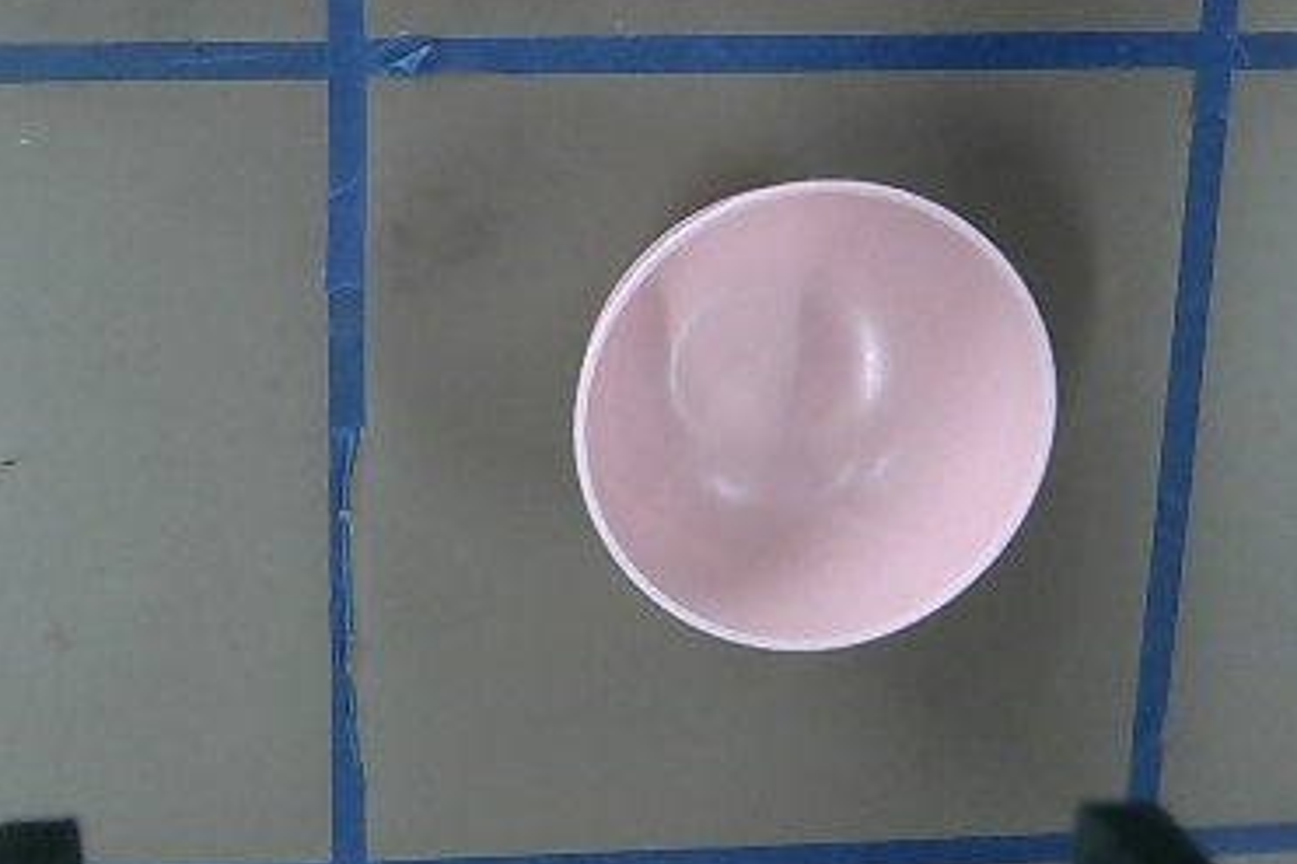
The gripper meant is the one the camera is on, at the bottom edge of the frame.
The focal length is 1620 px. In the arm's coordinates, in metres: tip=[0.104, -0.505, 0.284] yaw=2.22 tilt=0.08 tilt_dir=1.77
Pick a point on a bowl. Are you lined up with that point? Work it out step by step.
Bowl: pixel (816, 372)
Going straight down, the gripper lands at: (428, 336)
Gap right in the picture ~ 0.107 m
Gap up in the picture ~ -0.013 m
Picture right, in the arm's axes = (cos(yaw), sin(yaw)) = (cos(2.22), sin(2.22)) = (-0.605, 0.797)
Picture up, in the arm's axes = (-sin(yaw), cos(yaw)) = (-0.797, -0.605)
Move = gap right * picture right + gap up * picture up = 0.107 * (-0.605, 0.797) + (-0.013) * (-0.797, -0.605) = (-0.054, 0.093) m
New position = tip + move = (0.104, -0.505) + (-0.054, 0.093) = (0.050, -0.412) m
Length of the move = sqrt((-0.054)**2 + 0.093**2) = 0.108 m
Lined up (within 0.02 m)? 0.108 >= 0.02, so no
